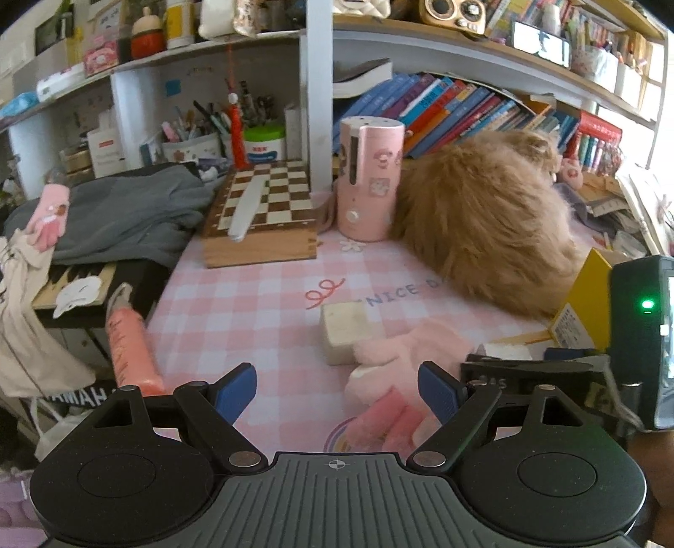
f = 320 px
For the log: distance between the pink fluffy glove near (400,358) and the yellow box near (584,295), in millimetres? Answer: 208 millimetres.
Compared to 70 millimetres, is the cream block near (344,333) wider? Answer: No.
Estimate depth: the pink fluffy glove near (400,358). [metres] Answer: 0.258 metres.
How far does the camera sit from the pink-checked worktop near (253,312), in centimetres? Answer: 33.3 centimetres.
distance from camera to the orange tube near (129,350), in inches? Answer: 9.3 inches.
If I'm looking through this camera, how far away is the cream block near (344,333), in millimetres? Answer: 278 millimetres.
